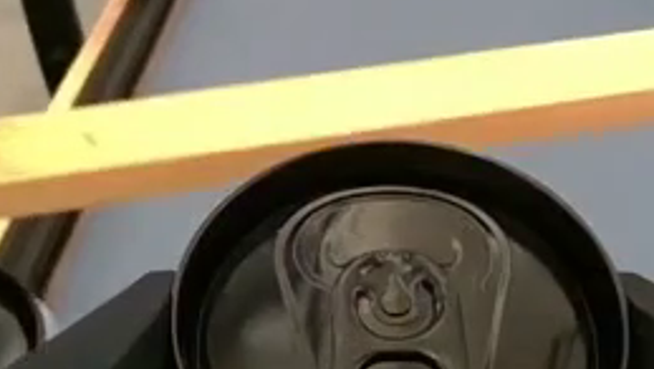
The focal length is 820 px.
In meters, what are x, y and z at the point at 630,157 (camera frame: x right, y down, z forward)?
(0.154, -0.014, 0.417)

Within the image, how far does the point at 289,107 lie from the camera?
0.516ft

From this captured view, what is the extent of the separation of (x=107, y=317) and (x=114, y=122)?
0.240ft

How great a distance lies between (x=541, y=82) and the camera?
0.160 m

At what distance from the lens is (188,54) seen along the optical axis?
0.498 meters

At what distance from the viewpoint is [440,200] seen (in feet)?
0.349

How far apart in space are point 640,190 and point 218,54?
0.253 m

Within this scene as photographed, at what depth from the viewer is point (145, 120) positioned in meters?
0.157

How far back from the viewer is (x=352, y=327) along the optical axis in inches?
3.75

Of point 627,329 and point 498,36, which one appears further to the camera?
point 498,36

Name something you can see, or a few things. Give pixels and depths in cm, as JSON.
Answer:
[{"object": "tall white can", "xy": [392, 350], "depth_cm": 9.3}]

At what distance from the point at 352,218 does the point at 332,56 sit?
15.51 inches

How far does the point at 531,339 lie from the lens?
0.318 ft

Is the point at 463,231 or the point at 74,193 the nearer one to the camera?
the point at 463,231

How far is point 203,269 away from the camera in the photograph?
0.100m

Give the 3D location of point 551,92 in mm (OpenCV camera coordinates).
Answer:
(43, -18, 158)

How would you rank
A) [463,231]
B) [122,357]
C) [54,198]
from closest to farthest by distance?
[122,357] → [463,231] → [54,198]
